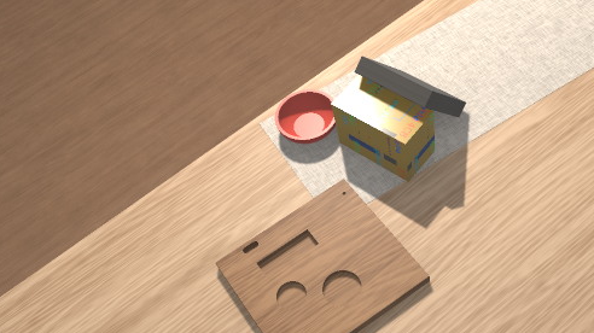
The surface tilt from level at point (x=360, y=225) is 0 deg.
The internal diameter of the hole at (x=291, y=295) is 1.4 inches.
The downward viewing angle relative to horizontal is 54 deg.
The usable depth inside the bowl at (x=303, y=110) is 1.0 inches.
